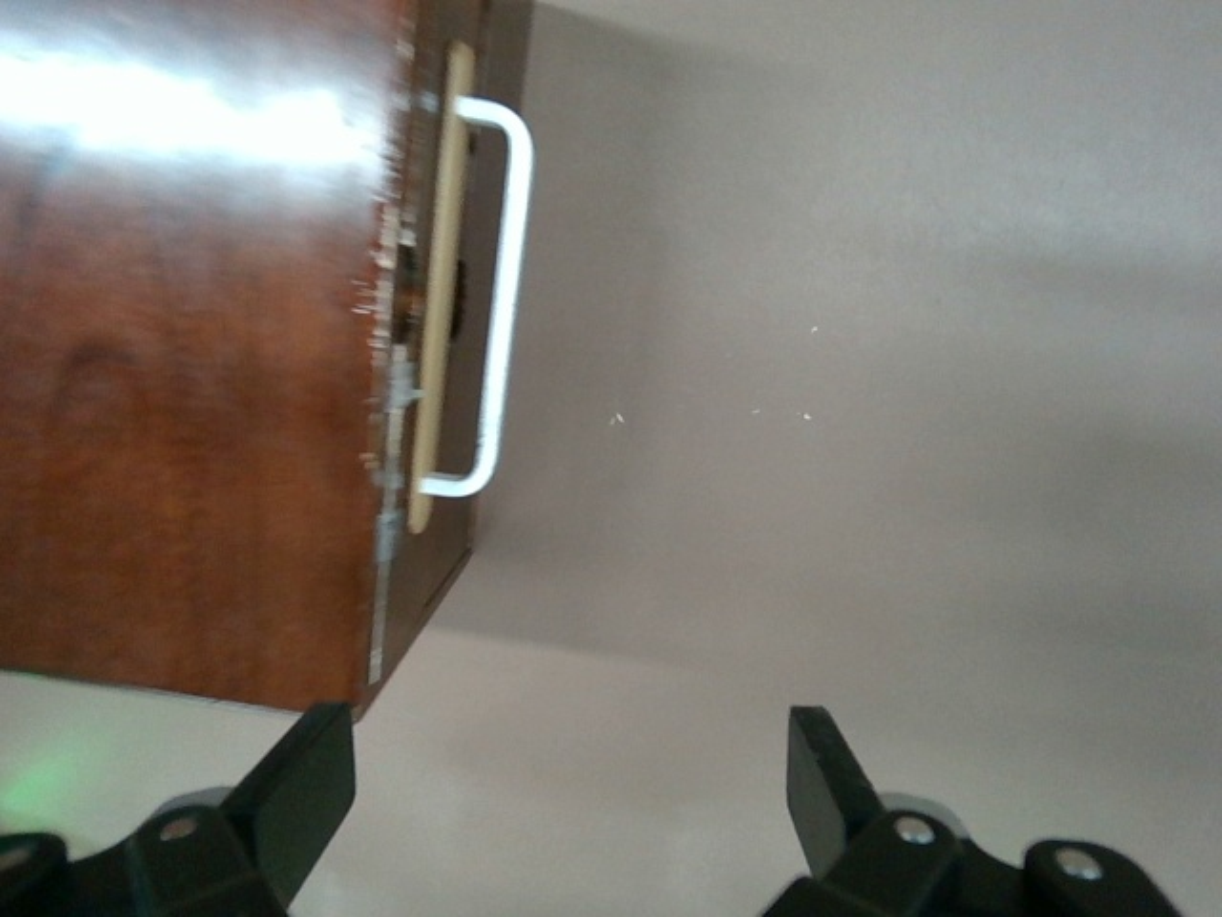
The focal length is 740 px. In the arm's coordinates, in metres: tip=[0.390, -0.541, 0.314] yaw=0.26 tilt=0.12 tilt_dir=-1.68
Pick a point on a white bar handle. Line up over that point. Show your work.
White bar handle: at (485, 113)
Going straight down, the gripper lands at: (622, 462)
Gap right in the picture ≈ -0.045 m
Gap up in the picture ≈ 0.176 m
Picture right, in the arm's axes = (cos(yaw), sin(yaw)) = (cos(0.26), sin(0.26)) = (0.966, 0.257)
Picture up, in the arm's axes = (-sin(yaw), cos(yaw)) = (-0.257, 0.966)
Move = gap right · picture right + gap up · picture up = -0.045 · (0.966, 0.257) + 0.176 · (-0.257, 0.966) = (-0.089, 0.158) m
Target = tip + move = (0.390, -0.541) + (-0.089, 0.158) = (0.301, -0.383) m
Length of the move = √((-0.089)² + 0.158²) = 0.181 m
Lined up before the move (within 0.02 m)? 0.181 ≥ 0.02, so no
